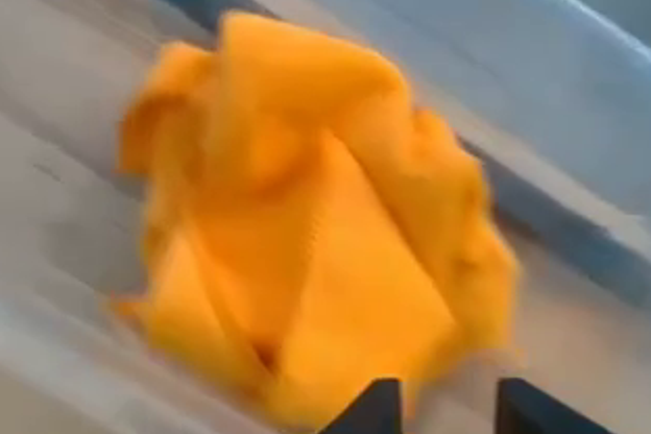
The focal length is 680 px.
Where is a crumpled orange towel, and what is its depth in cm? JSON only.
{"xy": [311, 247], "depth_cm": 24.8}
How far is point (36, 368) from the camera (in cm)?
31.4
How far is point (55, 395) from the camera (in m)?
0.31
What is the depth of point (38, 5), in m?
0.34
